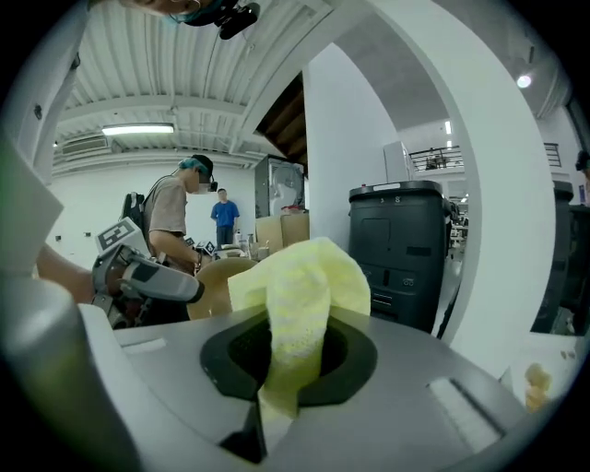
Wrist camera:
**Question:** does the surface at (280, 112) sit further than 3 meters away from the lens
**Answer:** No.

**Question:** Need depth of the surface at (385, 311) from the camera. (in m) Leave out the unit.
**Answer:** 0.63

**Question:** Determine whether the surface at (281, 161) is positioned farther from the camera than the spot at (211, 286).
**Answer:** Yes.

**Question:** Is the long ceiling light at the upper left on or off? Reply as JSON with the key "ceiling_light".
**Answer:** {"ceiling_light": "on"}

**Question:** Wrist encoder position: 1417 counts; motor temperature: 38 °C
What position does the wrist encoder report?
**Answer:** 1417 counts

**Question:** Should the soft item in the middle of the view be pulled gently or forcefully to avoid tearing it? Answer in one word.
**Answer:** Gently

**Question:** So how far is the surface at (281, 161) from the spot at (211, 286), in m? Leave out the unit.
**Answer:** 1.88

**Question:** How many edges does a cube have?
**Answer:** Twelve edges

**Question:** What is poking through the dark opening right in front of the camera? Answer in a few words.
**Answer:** A piece of yellow cloth-like material

